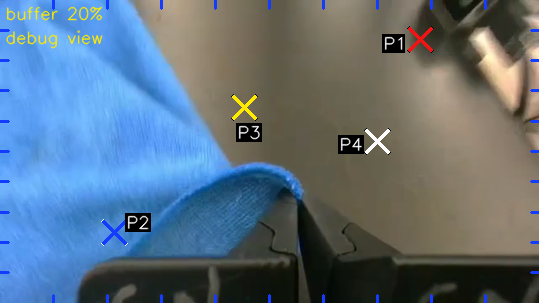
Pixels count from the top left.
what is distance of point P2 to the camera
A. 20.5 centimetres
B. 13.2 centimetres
B
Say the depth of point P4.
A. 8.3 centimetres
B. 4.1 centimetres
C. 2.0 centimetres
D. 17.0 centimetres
D
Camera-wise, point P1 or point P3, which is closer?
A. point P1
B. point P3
B
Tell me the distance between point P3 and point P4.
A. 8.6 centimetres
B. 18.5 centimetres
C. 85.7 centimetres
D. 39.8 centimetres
A
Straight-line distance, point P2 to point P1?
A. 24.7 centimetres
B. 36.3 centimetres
A
